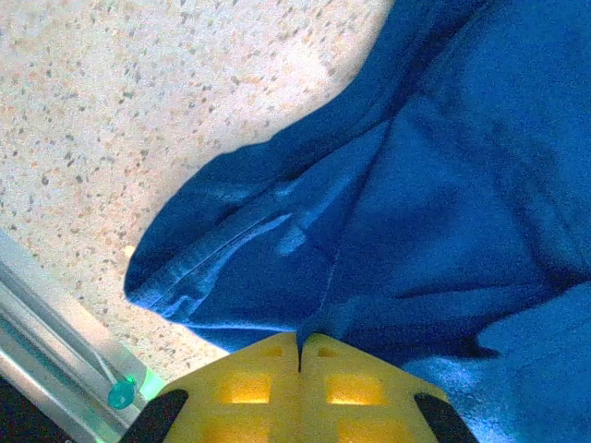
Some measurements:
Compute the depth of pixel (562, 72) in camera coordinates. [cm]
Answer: about 16.6 cm
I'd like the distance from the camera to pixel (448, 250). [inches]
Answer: about 6.4 in
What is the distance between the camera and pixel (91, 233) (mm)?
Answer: about 174 mm
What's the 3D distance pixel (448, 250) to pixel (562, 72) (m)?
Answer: about 0.100 m
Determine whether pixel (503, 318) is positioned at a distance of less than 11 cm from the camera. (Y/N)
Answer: N
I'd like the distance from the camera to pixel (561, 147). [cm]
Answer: about 16.6 cm
